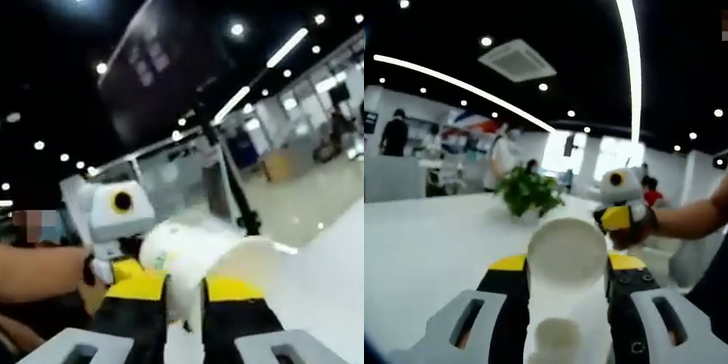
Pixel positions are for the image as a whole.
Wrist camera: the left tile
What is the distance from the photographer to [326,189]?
3.73 meters

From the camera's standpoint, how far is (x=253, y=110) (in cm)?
559.2

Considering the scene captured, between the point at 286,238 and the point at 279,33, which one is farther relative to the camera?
the point at 279,33

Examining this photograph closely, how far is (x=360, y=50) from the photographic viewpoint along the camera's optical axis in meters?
3.70

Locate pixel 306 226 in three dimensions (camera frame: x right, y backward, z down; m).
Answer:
(1.618, -2.919, 0.608)

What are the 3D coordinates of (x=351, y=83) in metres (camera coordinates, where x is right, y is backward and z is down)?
(3.631, -4.053, -2.029)

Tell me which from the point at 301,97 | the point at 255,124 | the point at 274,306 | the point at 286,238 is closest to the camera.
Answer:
the point at 274,306

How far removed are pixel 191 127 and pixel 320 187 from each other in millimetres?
3917

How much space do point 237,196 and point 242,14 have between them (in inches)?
128.68

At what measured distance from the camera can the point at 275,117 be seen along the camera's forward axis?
5327 millimetres

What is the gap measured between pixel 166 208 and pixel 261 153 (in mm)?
2771

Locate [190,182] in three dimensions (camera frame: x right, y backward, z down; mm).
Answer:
(232, -6516, 16)

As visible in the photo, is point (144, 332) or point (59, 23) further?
point (59, 23)

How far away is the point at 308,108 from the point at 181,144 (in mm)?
3467

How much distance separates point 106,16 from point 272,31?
2.97 m

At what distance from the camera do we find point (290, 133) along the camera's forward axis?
205.07 inches

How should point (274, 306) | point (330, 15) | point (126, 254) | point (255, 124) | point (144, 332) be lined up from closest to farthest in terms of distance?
1. point (144, 332)
2. point (126, 254)
3. point (274, 306)
4. point (330, 15)
5. point (255, 124)

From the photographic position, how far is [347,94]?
145.65 inches

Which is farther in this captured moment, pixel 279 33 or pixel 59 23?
pixel 279 33

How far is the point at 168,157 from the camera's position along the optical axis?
21.902 feet

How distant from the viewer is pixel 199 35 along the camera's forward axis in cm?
50.9

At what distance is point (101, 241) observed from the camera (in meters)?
0.26

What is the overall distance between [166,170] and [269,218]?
134.43 inches
